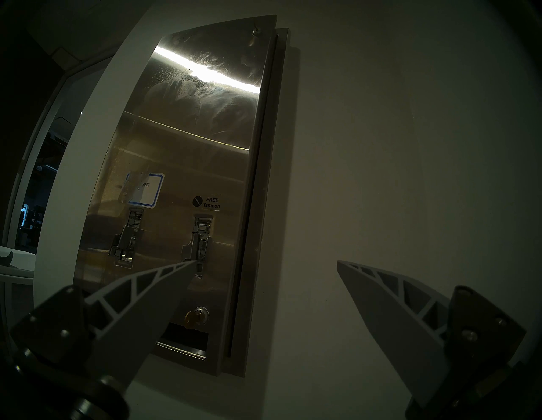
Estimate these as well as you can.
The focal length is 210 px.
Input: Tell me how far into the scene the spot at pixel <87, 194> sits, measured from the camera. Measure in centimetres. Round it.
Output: 42 cm
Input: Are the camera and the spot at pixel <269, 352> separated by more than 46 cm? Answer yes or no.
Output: no
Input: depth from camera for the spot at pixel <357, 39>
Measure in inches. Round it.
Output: 16 in
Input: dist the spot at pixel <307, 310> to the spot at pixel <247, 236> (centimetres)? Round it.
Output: 14 cm
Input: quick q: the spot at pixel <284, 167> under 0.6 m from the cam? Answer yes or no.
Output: yes
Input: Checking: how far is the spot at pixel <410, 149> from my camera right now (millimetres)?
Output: 320 mm
